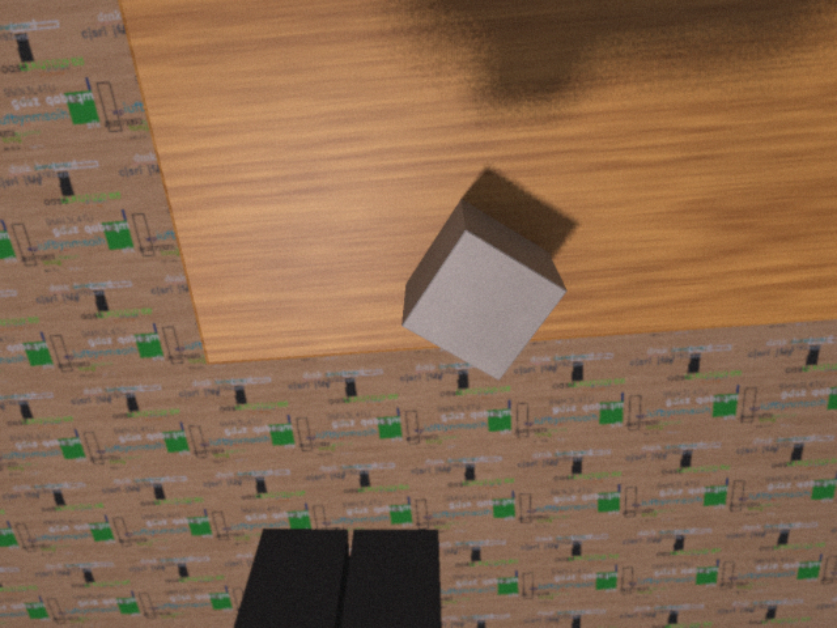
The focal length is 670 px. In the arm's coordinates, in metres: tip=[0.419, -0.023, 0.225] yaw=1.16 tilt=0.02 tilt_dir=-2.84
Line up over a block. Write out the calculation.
Block: at (481, 291)
Where the gripper would land: (402, 236)
Offset right in the picture: about 0.028 m
Offset up in the picture: about -0.006 m
Picture right, in the arm's axes = (cos(yaw), sin(yaw)) = (cos(1.16), sin(1.16)) = (0.399, 0.917)
Picture up, in the arm's axes = (-sin(yaw), cos(yaw)) = (-0.917, 0.399)
Move = offset right * picture right + offset up * picture up = 0.028 * (0.399, 0.917) + (-0.006) * (-0.917, 0.399) = (0.017, 0.023) m
New position = tip + move = (0.419, -0.023) + (0.017, 0.023) = (0.436, 0.000) m
Distance to move = sqrt(0.017^2 + 0.023^2) = 0.029 m
Lined up already (within 0.02 m)? 0.029 >= 0.02, so no
